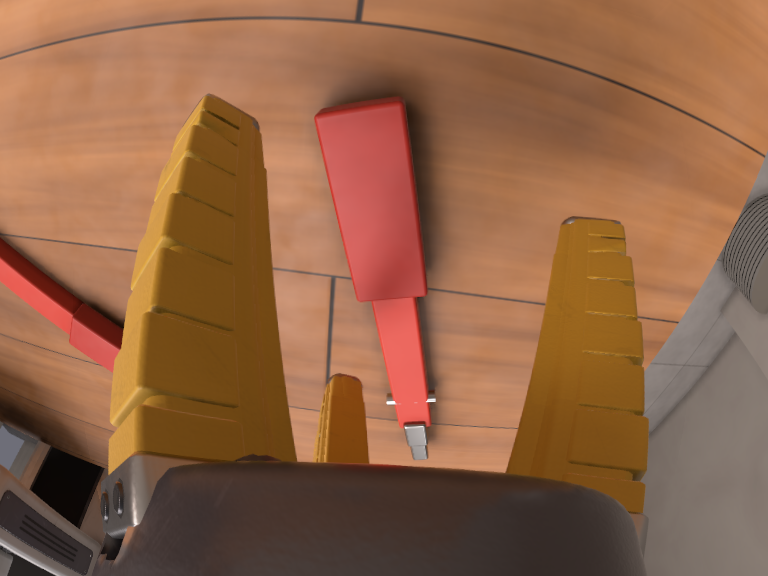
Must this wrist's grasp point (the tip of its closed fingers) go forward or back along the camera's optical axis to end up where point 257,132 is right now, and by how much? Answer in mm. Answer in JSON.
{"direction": "back", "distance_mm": 34}

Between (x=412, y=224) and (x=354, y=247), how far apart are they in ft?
0.089

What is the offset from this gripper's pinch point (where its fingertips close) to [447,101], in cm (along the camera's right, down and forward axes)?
(2.4, -6.5, 0.8)

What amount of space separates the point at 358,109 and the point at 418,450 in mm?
230

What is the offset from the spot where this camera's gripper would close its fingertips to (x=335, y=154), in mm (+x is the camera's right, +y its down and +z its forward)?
(-20, -42, 8)

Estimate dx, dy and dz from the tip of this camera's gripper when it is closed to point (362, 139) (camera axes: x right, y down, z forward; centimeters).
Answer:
(-0.9, -4.7, 0.4)

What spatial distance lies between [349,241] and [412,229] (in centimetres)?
2.7

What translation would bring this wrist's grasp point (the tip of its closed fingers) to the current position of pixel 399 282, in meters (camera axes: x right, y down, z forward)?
(0.006, 0.006, 0.044)

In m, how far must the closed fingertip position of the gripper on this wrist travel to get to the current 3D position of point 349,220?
0.036

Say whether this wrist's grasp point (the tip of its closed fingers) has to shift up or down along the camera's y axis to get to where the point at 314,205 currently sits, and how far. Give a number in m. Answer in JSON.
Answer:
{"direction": "up", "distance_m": 0.029}

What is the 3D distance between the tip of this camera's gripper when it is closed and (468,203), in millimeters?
58

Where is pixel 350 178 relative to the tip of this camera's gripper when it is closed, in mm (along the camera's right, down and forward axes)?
(-14, -34, 14)

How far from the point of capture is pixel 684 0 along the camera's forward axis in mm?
102

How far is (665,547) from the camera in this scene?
1.249 meters

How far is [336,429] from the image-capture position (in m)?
0.127

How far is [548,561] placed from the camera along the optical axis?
0.026 metres

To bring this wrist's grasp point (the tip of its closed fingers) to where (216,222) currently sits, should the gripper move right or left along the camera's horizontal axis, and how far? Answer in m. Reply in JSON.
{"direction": "left", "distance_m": 0.032}

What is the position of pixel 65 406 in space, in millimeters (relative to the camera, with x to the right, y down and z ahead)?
(-345, 128, 318)

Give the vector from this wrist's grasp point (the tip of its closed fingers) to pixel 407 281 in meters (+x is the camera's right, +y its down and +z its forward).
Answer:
(0.009, 0.006, 0.043)

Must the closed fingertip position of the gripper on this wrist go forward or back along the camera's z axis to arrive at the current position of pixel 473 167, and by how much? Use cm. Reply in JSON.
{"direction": "forward", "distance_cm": 2.5}
